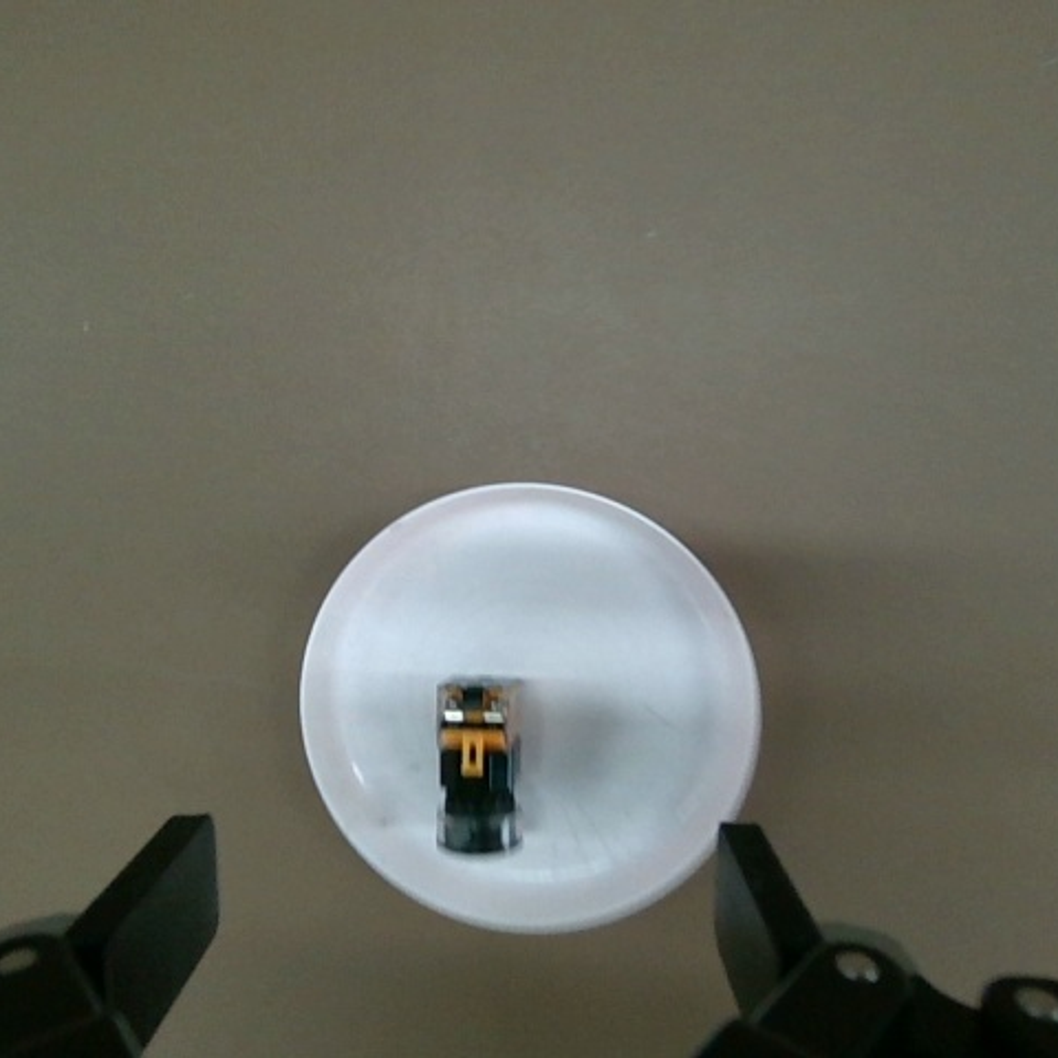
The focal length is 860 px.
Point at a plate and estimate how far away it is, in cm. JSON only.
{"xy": [552, 589], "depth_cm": 35.2}
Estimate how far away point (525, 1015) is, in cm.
38.1
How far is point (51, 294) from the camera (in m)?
0.364
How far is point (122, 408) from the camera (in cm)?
36.7
